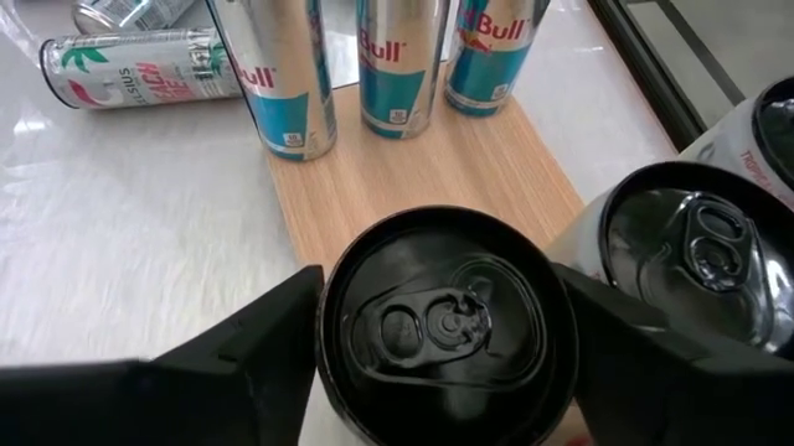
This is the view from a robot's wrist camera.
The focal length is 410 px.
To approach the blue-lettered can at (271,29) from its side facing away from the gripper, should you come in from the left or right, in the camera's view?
Left.
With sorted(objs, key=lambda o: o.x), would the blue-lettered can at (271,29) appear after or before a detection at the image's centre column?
Before.
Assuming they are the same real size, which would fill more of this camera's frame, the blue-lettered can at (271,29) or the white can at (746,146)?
The white can.
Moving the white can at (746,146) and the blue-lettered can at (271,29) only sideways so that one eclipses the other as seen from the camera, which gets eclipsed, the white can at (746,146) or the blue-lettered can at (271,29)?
The blue-lettered can.
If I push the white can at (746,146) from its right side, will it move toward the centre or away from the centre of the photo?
Toward the centre.
